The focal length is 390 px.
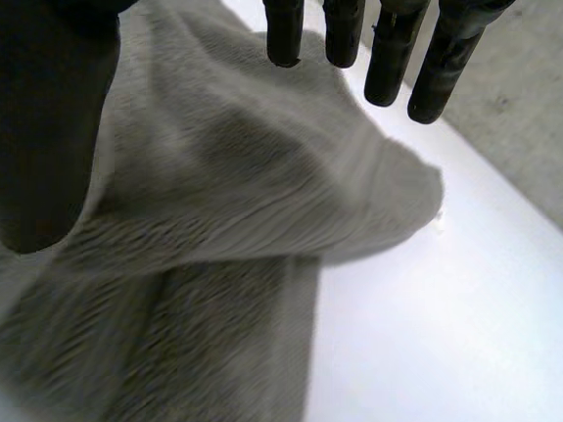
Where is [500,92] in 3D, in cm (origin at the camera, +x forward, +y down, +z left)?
(57.3, -17.6, -32.5)

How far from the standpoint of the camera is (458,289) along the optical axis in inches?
12.15

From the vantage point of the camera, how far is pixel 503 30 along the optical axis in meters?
0.55

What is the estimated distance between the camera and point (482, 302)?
31.8cm

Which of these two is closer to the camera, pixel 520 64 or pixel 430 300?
pixel 430 300

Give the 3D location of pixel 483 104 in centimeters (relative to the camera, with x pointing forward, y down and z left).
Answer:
(59.0, -16.3, -30.7)

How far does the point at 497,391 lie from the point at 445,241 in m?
0.12

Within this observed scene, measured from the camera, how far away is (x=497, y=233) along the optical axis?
0.43 meters

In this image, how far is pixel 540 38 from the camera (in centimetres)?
52.9

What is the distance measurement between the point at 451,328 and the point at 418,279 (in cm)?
3.9

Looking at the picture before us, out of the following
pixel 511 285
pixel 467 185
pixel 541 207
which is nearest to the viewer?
pixel 511 285

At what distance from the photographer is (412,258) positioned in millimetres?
295

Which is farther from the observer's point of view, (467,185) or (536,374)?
(467,185)

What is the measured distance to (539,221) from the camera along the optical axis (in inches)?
21.80

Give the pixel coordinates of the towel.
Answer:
(231, 164)

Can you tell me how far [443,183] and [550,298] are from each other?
0.16 meters

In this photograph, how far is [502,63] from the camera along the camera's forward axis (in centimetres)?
56.1

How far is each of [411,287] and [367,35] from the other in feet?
1.71
